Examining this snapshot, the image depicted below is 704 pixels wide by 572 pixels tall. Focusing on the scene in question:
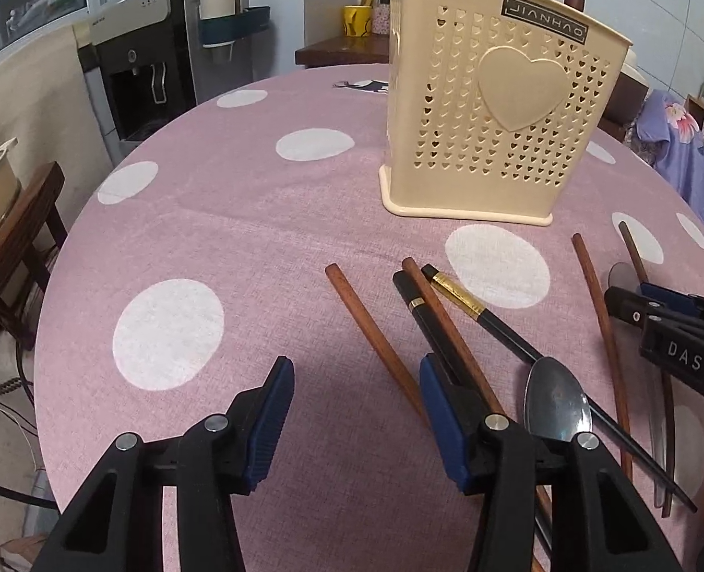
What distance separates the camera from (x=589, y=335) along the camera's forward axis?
149mm

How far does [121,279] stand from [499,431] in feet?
0.701

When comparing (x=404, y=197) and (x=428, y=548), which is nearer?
(x=428, y=548)

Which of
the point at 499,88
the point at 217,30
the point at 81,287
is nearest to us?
the point at 499,88

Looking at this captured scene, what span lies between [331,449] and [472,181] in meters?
0.169

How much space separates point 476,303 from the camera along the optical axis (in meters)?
0.155

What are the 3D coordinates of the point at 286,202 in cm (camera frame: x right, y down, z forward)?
(-4.5, -5.7, 21.2)

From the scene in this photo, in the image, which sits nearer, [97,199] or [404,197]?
[404,197]

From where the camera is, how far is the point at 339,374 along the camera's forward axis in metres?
0.138

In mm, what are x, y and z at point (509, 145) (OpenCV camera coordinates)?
(92, -83, 159)

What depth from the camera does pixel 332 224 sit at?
19.8 centimetres

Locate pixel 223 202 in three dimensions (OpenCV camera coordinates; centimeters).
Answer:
(-9.2, -5.9, 21.2)

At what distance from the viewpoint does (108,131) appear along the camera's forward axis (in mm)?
625

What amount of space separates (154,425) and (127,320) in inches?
2.64

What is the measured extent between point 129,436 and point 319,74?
0.519 meters

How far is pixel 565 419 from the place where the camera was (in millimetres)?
103

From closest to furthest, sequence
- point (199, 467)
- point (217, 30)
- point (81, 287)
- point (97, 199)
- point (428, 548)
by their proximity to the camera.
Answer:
point (199, 467), point (428, 548), point (81, 287), point (97, 199), point (217, 30)

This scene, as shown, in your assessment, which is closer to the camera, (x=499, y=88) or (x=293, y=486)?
(x=293, y=486)

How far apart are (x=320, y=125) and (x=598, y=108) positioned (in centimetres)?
25.1

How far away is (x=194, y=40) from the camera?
0.466 meters

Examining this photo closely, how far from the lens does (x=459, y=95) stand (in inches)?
5.40

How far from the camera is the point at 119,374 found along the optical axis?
13.0cm

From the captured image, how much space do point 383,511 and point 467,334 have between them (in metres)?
0.092
